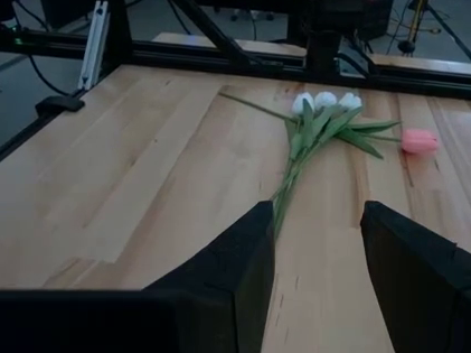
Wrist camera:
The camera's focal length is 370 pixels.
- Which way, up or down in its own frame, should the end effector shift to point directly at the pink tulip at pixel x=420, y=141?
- Down
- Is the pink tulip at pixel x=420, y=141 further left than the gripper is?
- No
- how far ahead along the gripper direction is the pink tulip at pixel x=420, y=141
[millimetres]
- About 345 millimetres
